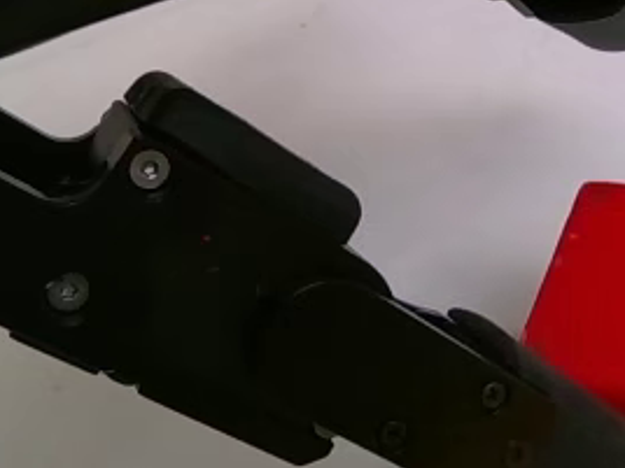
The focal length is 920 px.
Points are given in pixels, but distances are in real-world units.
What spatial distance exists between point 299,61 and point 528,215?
4.37 inches

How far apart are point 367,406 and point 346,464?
0.096m

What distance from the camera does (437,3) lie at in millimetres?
301

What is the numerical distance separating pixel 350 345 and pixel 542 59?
18.9 cm

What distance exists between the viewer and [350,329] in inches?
3.75

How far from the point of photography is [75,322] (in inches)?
3.45

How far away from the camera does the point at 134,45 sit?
344mm

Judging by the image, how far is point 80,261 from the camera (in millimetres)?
86

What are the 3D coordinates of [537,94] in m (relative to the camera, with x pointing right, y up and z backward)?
(0.063, 0.039, -0.252)

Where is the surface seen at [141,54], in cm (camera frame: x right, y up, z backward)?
(-6.3, 6.6, -33.7)

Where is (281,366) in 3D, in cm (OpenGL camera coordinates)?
(-0.3, -1.3, -9.5)

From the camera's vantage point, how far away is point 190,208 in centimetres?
8.8

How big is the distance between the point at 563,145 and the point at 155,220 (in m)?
0.168

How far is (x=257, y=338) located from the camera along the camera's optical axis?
3.69 inches

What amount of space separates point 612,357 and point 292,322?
6.1 centimetres

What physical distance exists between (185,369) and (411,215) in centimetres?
14.6

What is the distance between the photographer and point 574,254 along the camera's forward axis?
0.488 ft

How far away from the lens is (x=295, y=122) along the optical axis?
27.8 centimetres
